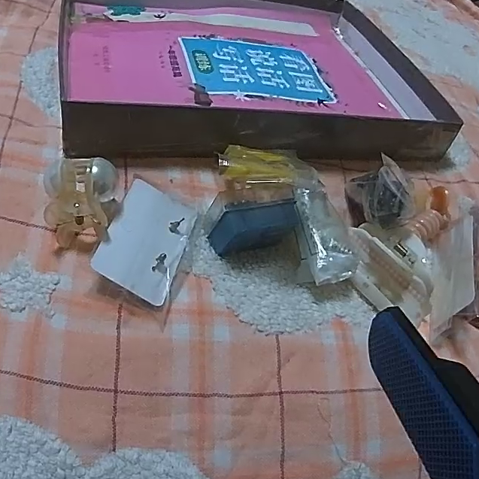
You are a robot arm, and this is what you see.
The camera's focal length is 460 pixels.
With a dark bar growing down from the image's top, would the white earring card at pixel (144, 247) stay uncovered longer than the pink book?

yes

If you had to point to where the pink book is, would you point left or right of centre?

left

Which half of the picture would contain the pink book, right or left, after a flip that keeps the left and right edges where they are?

left

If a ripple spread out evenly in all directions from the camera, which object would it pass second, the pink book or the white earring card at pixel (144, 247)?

the pink book

